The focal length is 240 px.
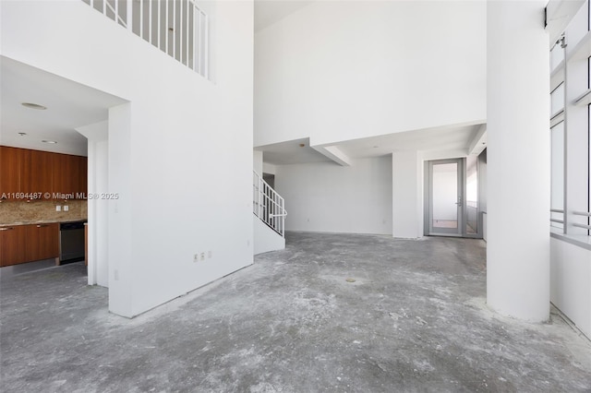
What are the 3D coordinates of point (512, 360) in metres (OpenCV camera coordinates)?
(1.61, 1.22, 1.77)

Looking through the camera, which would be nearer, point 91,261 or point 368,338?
point 368,338

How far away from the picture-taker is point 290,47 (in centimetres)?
641

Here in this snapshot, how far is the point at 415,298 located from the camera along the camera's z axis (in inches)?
113

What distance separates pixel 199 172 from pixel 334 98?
12.6ft

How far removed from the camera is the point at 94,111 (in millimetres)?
2680

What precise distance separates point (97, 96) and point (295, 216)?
25.6ft

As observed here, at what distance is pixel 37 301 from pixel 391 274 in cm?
475

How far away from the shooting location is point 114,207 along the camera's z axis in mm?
2729

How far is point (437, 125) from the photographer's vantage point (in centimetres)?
452

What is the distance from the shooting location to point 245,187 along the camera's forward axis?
14.1 ft

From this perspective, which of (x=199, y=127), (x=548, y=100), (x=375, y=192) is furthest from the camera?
(x=375, y=192)

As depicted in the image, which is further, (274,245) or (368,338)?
(274,245)

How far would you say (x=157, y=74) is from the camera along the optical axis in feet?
9.04

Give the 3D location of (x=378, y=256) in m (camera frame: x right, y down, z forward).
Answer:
(1.73, 1.27, 4.99)

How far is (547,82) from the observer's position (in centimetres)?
224

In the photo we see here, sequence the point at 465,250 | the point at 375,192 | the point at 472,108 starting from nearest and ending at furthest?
the point at 472,108 < the point at 465,250 < the point at 375,192

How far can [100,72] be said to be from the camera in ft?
7.19

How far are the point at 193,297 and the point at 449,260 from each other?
4561 millimetres

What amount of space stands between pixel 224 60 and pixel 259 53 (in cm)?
363

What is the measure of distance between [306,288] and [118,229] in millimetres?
2326

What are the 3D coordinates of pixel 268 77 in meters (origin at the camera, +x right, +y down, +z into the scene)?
(-0.77, -3.34, 6.70)

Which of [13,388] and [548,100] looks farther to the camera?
[548,100]
